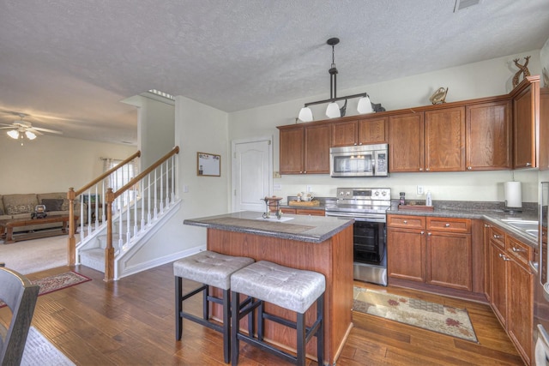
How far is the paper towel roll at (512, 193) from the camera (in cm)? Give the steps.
Opposite edges: (512, 181), (513, 208)
Real size ≈ 29.6 cm
Size in pixels = √((513 − 512)² + (208 − 181)²) = 27 px
Focal length ≈ 250 px
Depth = focal length × real size / size in pixels = 250 × 29.6 / 27 = 274.1 cm
